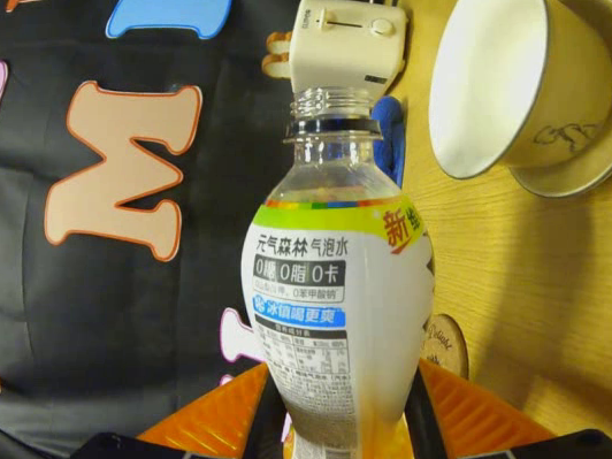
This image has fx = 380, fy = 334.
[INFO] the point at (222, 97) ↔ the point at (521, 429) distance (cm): 71
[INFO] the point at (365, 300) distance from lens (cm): 8
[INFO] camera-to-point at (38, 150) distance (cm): 64
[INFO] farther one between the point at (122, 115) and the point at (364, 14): point at (122, 115)
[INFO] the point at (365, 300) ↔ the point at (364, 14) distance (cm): 41
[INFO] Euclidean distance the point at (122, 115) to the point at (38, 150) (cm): 24
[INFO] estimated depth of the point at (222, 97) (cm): 65
